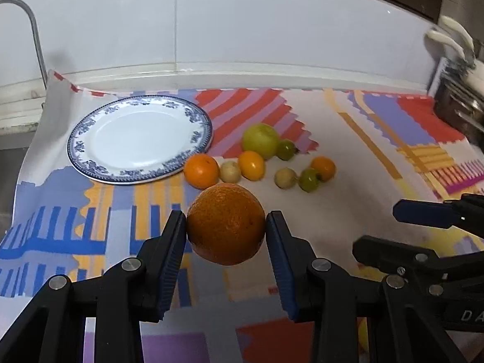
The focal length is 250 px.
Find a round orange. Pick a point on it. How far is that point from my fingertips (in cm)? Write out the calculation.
Where the fingertips would meet: pixel (224, 219), depth ≈ 13.1 cm
Round orange: pixel (250, 161), depth ≈ 30.2 cm
Ahead = object depth - fingertip depth = 30.2 - 13.1 = 17.1 cm
Right of the fingertips ≈ 3.0 cm
Down from the fingertips ≈ -2.4 cm
Total distance = √(ahead² + right² + down²) = √(17.1² + 3.0² + (-2.4)²) = 17.5 cm
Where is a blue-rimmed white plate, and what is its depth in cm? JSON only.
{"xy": [137, 139], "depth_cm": 36.0}
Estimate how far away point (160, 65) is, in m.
0.450
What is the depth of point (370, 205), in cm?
28.9
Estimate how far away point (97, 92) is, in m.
0.428
